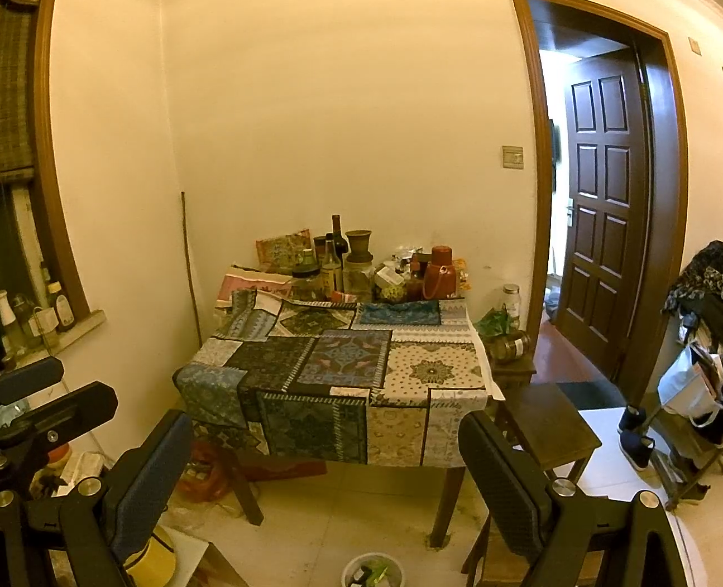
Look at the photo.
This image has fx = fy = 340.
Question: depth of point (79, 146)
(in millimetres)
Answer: Around 764mm.

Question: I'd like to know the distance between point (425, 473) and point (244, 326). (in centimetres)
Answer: Around 90.3cm.

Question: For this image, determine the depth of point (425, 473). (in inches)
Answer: Around 47.9in.

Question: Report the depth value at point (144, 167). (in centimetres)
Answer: Around 108.0cm.

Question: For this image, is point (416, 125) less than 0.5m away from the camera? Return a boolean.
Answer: False

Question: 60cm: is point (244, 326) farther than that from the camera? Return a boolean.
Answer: True

